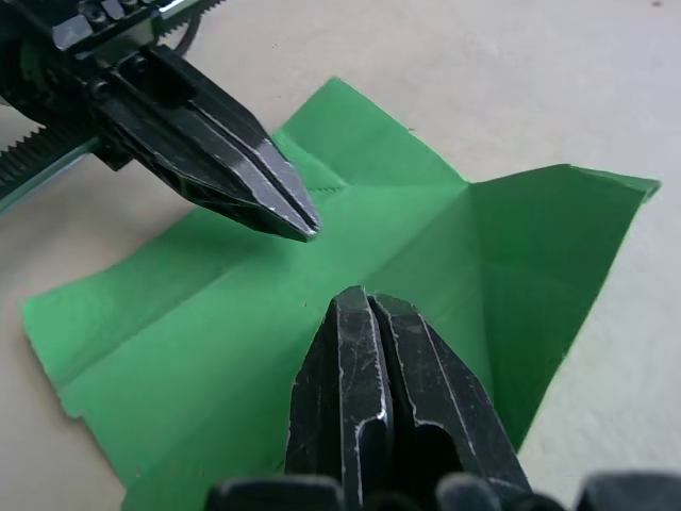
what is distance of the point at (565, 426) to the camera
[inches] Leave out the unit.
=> 4.0
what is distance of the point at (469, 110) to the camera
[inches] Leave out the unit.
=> 6.2
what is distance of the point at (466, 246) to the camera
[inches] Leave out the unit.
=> 5.1
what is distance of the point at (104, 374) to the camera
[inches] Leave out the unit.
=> 5.0
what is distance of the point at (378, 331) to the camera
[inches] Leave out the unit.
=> 3.0
